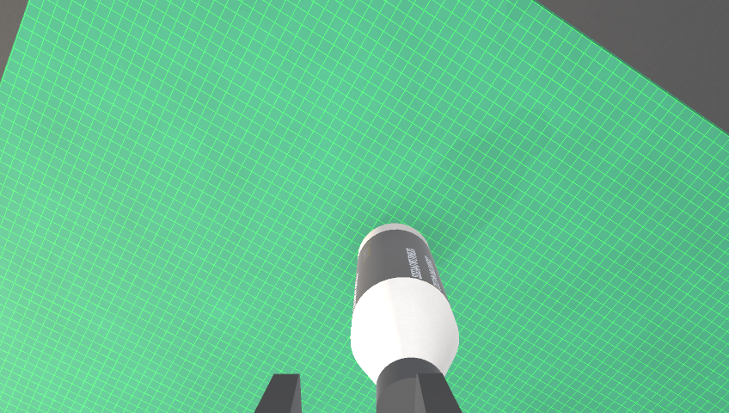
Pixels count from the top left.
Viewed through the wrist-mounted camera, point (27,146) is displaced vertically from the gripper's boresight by 0.04 meters up.
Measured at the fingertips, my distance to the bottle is 0.08 meters.
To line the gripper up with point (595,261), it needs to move 0.18 meters right.
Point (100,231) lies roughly 0.29 meters from the fingertips.
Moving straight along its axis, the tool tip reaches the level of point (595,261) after 0.19 meters.
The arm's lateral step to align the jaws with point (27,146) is 0.24 meters left.
